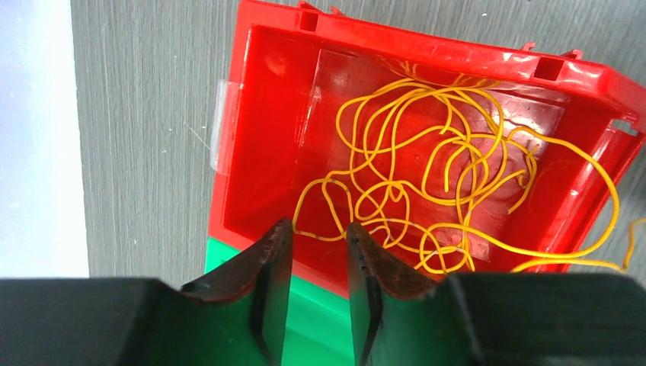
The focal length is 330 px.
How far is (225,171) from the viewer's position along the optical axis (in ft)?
0.539

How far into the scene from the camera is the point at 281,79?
0.578 feet

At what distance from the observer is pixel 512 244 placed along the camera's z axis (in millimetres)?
182

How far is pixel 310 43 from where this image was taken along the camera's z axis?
175 millimetres

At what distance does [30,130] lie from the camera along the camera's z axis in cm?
29.5

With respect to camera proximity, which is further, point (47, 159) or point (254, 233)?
point (47, 159)

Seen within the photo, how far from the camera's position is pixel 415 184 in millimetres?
204

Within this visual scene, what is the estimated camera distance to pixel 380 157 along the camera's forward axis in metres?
0.209

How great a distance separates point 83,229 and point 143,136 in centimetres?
15.4

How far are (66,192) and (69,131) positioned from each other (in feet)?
0.216

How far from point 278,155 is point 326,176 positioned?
1.51 inches

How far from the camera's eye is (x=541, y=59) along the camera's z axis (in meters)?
0.108

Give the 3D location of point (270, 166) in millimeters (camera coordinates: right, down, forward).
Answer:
(-32, -11, 197)

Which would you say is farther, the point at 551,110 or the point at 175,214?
the point at 175,214

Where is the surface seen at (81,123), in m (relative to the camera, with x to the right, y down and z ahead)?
(-0.228, -0.058, 0.308)

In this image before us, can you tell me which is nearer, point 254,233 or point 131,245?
point 254,233

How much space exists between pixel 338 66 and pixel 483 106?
0.287ft

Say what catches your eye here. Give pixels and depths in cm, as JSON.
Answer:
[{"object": "red bin", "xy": [263, 107], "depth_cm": 17.0}]
